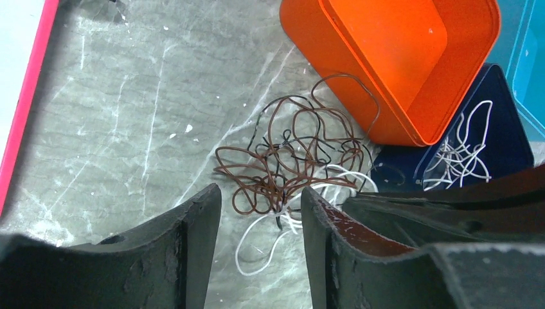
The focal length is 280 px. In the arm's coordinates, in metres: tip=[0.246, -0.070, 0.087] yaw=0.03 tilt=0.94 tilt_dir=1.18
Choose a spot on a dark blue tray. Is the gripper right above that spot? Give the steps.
Dark blue tray: pixel (506, 156)
Spot straight below the gripper: (213, 172)
Gap right in the image ≈ 0.406 m
Gap up in the image ≈ 0.009 m
Image right, in the arm's axes = (cos(yaw), sin(yaw)) = (cos(0.03), sin(0.03)) = (1.000, 0.030)
Image up, in the arm's axes = (-sin(yaw), cos(yaw)) = (-0.030, 1.000)
Move = gap right · image right + gap up · image up = 0.406 · (1.000, 0.030) + 0.009 · (-0.030, 1.000) = (0.406, 0.021) m
New position = tip + move = (0.246, -0.070) + (0.406, 0.021) = (0.652, -0.049) m
Distance to move = √(0.406² + 0.021²) = 0.407 m
Lined up (within 0.02 m)? 0.407 ≥ 0.02, so no
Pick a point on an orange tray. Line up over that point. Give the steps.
Orange tray: pixel (413, 45)
Spot straight below the gripper: (213, 172)
Gap right in the image ≈ 0.231 m
Gap up in the image ≈ 0.137 m
Image right, in the arm's axes = (cos(yaw), sin(yaw)) = (cos(0.03), sin(0.03)) = (1.000, 0.030)
Image up, in the arm's axes = (-sin(yaw), cos(yaw)) = (-0.030, 1.000)
Move = gap right · image right + gap up · image up = 0.231 · (1.000, 0.030) + 0.137 · (-0.030, 1.000) = (0.227, 0.144) m
New position = tip + move = (0.246, -0.070) + (0.227, 0.144) = (0.473, 0.074) m
Distance to move = √(0.227² + 0.144²) = 0.269 m
Lined up already (within 0.02 m)? 0.269 ≥ 0.02, so no
